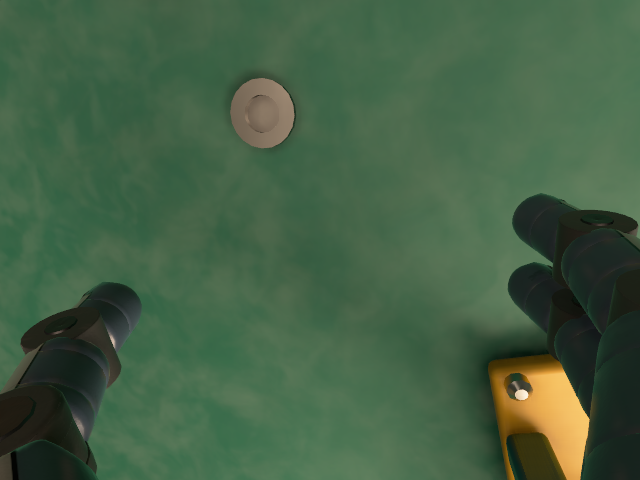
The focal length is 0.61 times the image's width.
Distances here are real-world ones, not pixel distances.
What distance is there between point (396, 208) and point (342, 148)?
54 mm

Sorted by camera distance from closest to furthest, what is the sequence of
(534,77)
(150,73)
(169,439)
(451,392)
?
(534,77) → (150,73) → (451,392) → (169,439)

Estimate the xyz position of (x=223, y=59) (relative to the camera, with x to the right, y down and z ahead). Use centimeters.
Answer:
(-6.3, -11.8, 26.1)

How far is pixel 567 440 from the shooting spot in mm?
269

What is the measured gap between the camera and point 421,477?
325mm

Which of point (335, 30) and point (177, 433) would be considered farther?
point (177, 433)

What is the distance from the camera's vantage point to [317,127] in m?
0.261

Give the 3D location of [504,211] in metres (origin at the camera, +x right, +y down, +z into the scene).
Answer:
(0.118, -0.018, 0.254)

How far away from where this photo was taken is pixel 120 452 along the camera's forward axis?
38.5 centimetres

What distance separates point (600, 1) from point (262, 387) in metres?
0.340

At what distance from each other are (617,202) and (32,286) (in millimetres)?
448

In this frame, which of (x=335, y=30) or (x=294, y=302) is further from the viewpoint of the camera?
(x=294, y=302)

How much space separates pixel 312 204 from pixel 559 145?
156 mm

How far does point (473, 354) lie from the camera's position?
28.6 cm

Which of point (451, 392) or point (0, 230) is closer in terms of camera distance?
point (451, 392)

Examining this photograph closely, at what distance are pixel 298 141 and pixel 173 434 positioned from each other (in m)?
0.290

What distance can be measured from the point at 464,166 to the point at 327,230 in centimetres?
9.9

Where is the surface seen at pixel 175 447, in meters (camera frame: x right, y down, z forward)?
(-0.134, 0.193, 0.369)

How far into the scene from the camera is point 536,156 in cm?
24.1

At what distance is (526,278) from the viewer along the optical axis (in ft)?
0.403

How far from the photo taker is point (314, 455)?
34.0 centimetres

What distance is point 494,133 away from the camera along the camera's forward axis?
24.2 cm

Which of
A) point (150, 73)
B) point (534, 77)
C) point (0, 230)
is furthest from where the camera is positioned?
point (0, 230)
